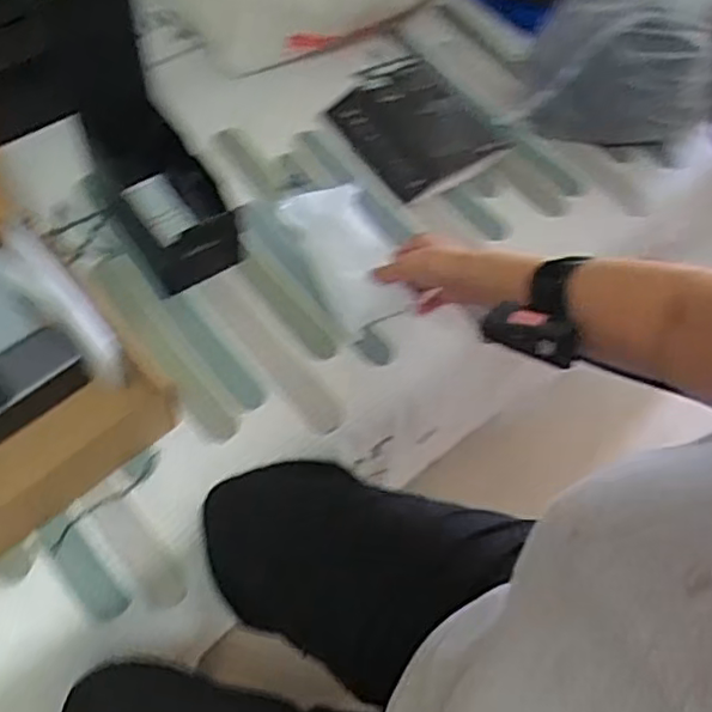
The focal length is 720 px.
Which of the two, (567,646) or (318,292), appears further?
(318,292)

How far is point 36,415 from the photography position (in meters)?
0.640

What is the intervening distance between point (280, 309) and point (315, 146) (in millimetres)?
237

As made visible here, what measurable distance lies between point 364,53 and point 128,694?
817 millimetres

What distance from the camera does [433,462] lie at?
1051 mm

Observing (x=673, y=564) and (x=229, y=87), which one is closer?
(x=673, y=564)

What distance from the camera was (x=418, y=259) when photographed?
27.20 inches

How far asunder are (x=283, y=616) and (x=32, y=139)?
647mm

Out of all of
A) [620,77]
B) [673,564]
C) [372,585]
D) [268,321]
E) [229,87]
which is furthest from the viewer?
[229,87]

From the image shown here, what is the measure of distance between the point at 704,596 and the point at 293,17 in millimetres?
973

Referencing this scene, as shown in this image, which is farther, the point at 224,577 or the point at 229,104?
the point at 229,104

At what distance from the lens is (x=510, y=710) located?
31.8 centimetres

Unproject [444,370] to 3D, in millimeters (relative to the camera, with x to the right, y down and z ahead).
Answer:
(90, 15, 771)

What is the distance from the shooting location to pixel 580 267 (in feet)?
1.816

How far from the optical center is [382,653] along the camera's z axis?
59.6 centimetres

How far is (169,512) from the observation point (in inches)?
25.78

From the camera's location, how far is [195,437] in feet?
2.227

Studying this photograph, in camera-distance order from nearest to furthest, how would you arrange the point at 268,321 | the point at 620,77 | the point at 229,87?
the point at 268,321 < the point at 620,77 < the point at 229,87

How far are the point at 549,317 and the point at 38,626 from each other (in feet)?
1.599

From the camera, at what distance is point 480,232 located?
0.863 meters

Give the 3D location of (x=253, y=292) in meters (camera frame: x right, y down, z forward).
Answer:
(-0.112, -0.069, 0.771)

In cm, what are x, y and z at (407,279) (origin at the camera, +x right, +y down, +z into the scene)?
(4.8, -7.5, 71.3)

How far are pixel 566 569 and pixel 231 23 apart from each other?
96.9cm
